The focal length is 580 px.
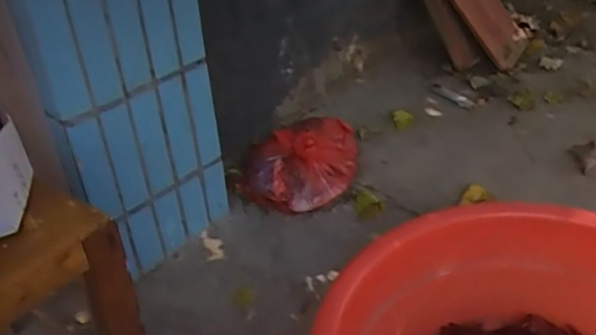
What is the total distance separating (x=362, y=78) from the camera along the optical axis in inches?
54.71

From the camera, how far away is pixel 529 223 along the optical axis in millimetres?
828

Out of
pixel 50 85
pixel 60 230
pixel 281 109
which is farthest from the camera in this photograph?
pixel 281 109

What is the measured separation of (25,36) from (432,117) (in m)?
0.854

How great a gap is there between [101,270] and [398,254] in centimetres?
40.4

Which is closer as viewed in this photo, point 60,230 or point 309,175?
point 60,230

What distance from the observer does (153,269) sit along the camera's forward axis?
1.052m

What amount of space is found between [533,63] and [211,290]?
100.2 cm

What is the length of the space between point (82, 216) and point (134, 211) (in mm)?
434

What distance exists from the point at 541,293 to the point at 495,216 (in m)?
0.151

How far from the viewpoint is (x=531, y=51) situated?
1503 millimetres

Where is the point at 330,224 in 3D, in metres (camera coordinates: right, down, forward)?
(0.064, 0.111, 1.125)

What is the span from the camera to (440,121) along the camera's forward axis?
1311 mm

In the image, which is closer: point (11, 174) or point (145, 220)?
point (11, 174)

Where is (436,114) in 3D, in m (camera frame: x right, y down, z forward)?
(0.319, -0.122, 1.329)

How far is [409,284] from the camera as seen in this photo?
845 mm

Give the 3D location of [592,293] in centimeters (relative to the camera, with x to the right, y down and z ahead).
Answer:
(43.2, 18.5, 84.9)

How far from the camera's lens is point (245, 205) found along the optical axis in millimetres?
1163

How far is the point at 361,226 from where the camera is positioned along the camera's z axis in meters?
1.092

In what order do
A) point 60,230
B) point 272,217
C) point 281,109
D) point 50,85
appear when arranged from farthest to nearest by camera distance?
point 281,109 > point 272,217 > point 50,85 > point 60,230

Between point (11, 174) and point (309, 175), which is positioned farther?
point (309, 175)

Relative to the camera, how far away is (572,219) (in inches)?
32.07

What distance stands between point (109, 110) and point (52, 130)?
0.094m
